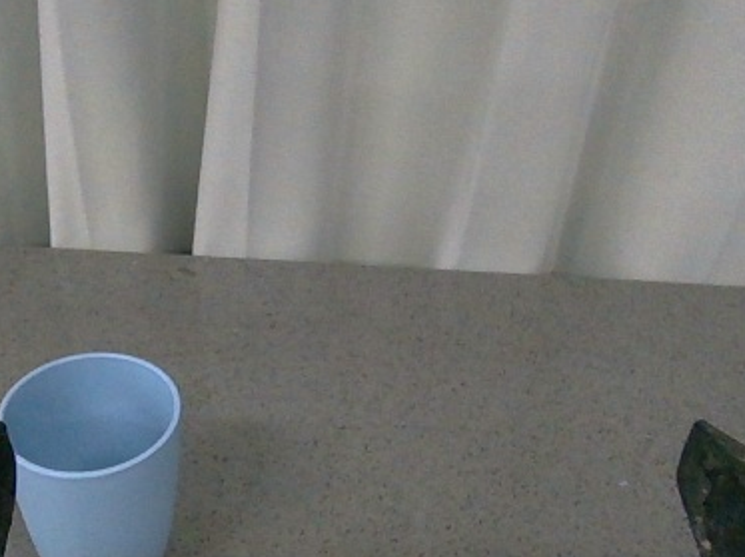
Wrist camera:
find the forward offset of the cup at (94, 420) from the fingertips along the gripper's pointing direction
(Unit: cm) Digits only. 22.8
Which side of the fingers is the cup at (94, 420) on, and how far over? (Unit: cm) left: 9.2
